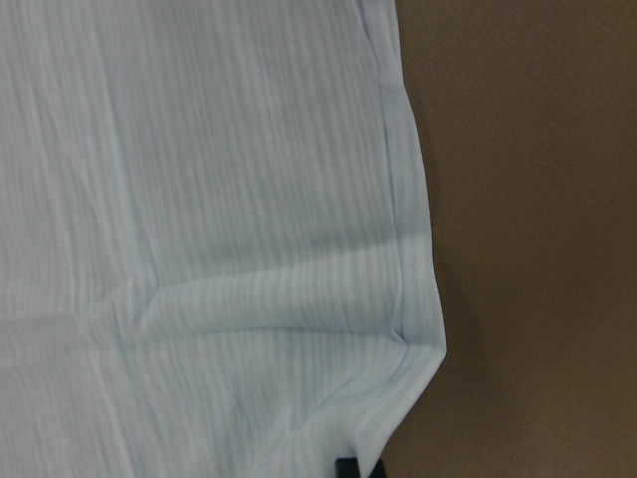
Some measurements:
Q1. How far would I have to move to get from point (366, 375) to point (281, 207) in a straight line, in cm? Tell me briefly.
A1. That's roughly 8.0 cm.

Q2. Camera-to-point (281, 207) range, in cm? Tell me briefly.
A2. Its depth is about 19.7 cm.

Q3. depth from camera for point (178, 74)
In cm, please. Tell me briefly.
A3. Somewhere near 20.1 cm.

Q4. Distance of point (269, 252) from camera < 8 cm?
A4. No

